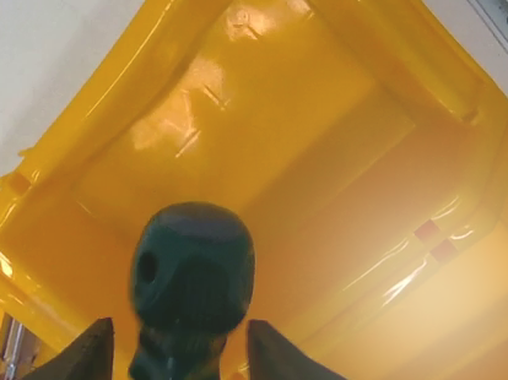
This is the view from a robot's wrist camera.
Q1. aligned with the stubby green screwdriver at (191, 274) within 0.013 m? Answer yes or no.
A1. no

